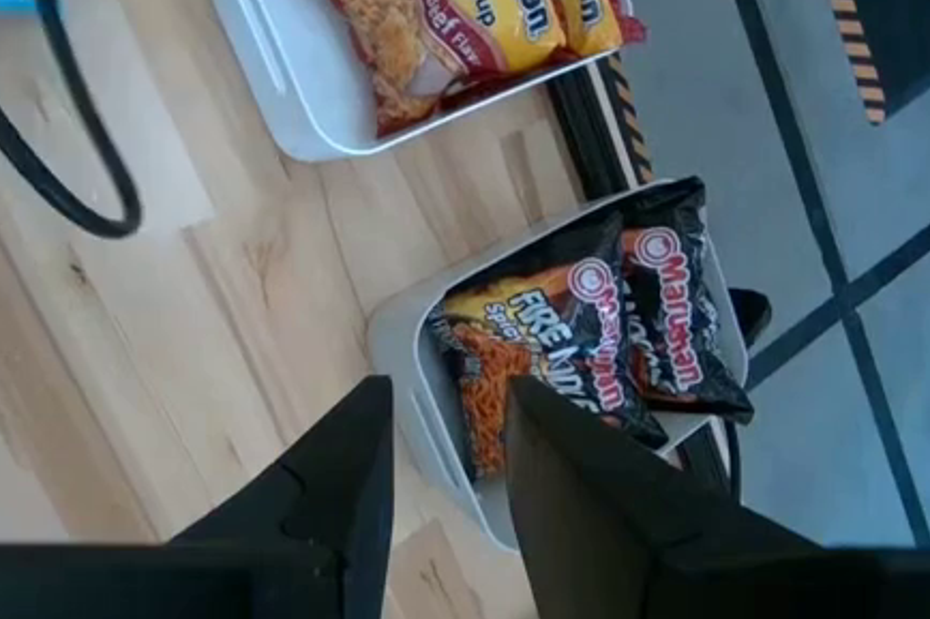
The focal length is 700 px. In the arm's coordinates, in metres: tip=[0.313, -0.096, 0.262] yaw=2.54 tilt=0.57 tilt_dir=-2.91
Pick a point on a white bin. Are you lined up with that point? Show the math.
White bin: at (333, 103)
Where the gripper would land: (199, 348)
Error right in the image ≈ 0.068 m
Error up in the image ≈ 0.134 m
Image right, in the arm's axes = (cos(yaw), sin(yaw)) = (cos(2.54), sin(2.54)) = (-0.824, 0.566)
Image up, in the arm's axes = (-sin(yaw), cos(yaw)) = (-0.566, -0.824)
Move = error right × image right + error up × image up = 0.068 × (-0.824, 0.566) + 0.134 × (-0.566, -0.824) = (-0.132, -0.072) m
Target = tip + move = (0.313, -0.096) + (-0.132, -0.072) = (0.181, -0.168) m
Length of the move = √((-0.132)² + (-0.072)²) = 0.150 m
Lined up (within 0.02 m)? 0.150 ≥ 0.02, so no
